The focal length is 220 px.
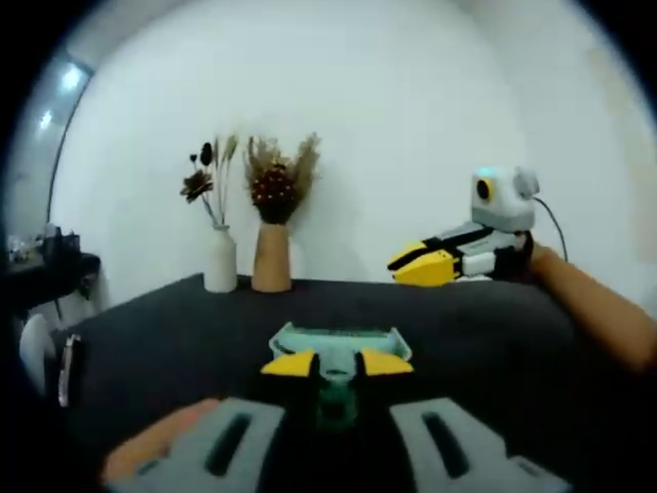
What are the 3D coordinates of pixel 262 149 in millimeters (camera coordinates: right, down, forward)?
(-190, -247, 476)

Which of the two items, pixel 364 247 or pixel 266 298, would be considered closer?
pixel 266 298

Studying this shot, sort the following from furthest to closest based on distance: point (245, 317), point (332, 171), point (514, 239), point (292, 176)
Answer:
point (332, 171) → point (292, 176) → point (245, 317) → point (514, 239)

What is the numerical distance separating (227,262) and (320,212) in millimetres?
278

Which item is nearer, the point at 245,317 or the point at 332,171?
the point at 245,317

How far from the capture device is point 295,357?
10.2 centimetres

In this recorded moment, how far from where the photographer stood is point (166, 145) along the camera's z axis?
0.508m

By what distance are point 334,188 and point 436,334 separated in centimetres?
44.0

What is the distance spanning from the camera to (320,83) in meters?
0.536

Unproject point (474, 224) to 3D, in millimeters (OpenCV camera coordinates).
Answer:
(165, -29, 223)

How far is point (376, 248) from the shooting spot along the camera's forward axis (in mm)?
591

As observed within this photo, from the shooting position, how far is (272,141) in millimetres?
495

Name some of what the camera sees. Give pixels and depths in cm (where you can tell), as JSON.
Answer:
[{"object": "green dustpan", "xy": [335, 341]}, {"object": "black table", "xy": [493, 339], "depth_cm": 23.2}]

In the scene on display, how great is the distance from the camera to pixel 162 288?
34.7cm

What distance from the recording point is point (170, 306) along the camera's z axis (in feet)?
0.896

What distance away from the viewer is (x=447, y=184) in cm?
59.2

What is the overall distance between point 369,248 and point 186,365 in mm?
511

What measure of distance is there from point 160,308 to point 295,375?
32.2cm
